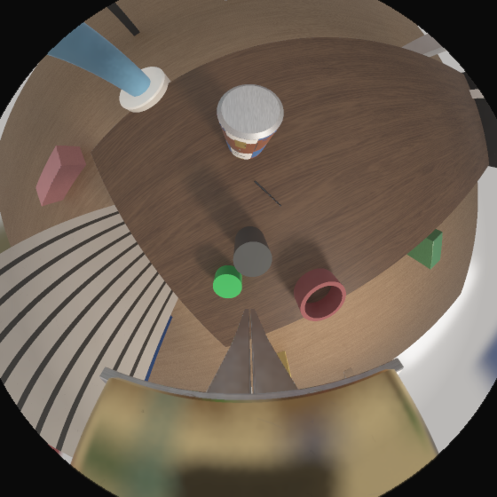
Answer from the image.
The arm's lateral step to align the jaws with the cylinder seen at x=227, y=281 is 1.3 in to the left.
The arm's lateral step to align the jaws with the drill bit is 1.2 in to the right.
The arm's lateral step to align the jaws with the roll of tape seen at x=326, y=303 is 6.4 in to the right.
